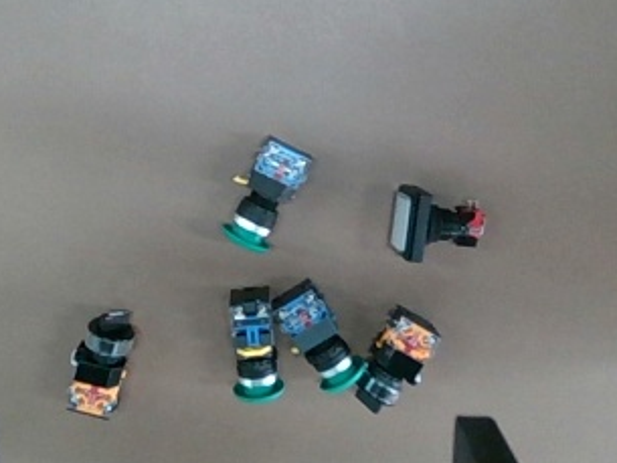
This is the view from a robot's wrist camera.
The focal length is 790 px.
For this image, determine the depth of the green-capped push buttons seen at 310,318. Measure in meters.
It's about 0.567 m away.
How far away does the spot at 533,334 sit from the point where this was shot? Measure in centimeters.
Depth: 61.2 cm.
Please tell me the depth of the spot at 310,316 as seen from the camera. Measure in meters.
0.567 m from the camera.
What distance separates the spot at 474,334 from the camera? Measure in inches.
It's 24.0 in away.
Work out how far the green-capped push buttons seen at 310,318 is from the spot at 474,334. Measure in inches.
That's roughly 5.2 in.
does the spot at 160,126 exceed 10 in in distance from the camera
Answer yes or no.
Yes
